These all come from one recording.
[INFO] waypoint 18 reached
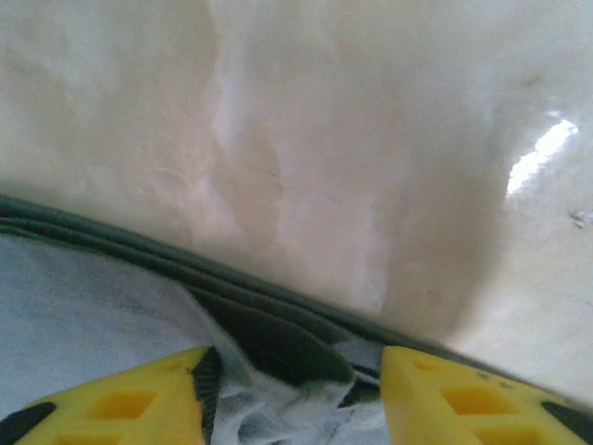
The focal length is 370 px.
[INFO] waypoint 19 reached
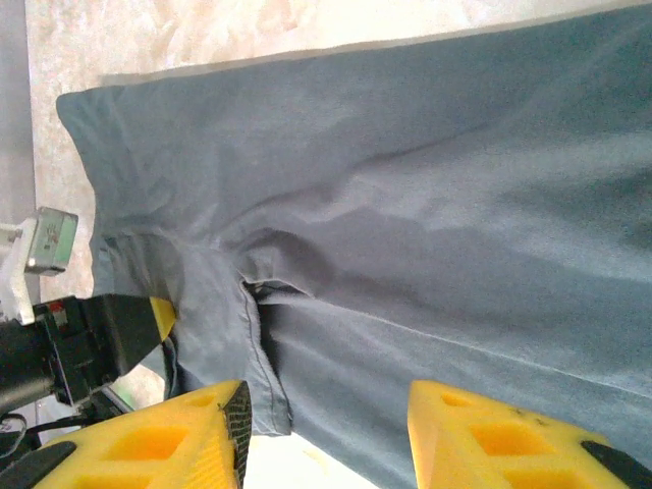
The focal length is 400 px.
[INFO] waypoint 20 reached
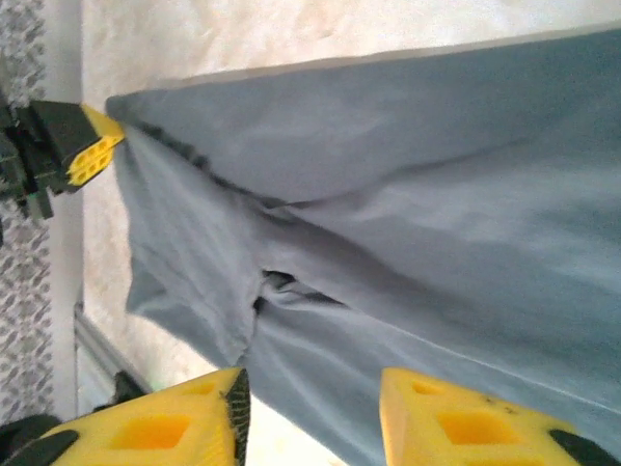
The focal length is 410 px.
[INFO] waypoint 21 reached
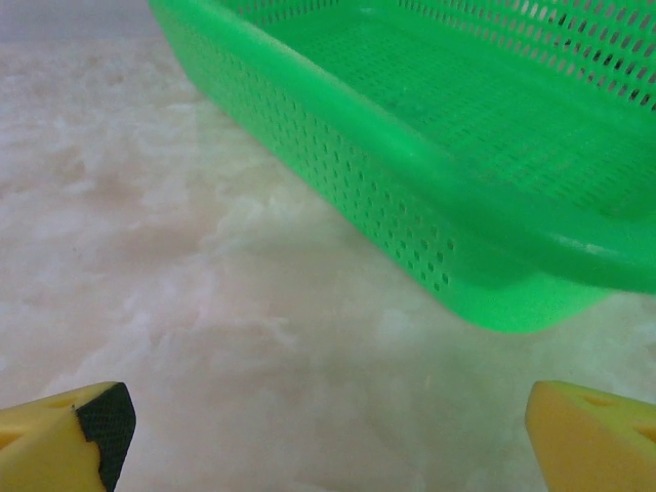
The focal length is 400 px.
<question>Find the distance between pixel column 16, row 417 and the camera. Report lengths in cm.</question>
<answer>Its depth is about 7.4 centimeters.</answer>
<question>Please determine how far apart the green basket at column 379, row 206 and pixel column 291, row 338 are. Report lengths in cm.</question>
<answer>It comes to 6.7 centimeters.</answer>
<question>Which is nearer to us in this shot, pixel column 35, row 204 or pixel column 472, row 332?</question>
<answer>Pixel column 472, row 332, by the look of it.</answer>
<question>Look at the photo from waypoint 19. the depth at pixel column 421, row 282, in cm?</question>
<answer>I'd say 19.6 centimeters.</answer>
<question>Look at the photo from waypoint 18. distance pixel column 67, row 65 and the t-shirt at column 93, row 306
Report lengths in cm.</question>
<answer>About 6.0 centimeters apart.</answer>
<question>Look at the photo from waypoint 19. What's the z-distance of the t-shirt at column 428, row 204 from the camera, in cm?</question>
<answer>19.0 centimeters or so.</answer>
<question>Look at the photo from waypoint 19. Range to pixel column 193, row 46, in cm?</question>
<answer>Approximately 29.3 centimeters.</answer>
